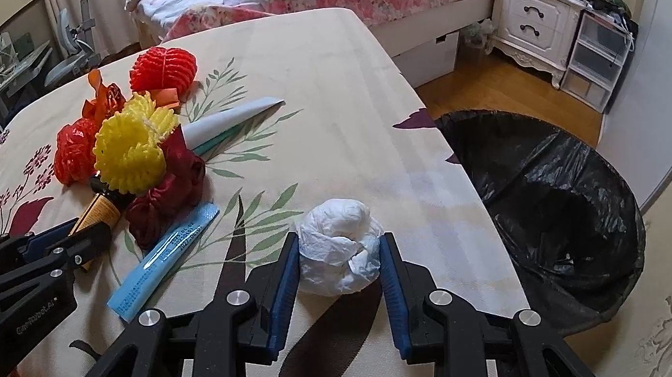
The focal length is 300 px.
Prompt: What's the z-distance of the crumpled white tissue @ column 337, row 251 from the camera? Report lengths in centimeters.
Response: 10.8cm.

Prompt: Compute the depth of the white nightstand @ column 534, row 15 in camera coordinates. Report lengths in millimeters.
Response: 1253mm.

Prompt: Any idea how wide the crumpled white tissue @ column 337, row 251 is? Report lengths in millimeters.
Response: 31mm.

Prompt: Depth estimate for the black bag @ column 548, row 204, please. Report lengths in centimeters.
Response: 29.5cm.

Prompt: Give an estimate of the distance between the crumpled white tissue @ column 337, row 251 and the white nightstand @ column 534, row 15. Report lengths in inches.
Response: 71.2in.

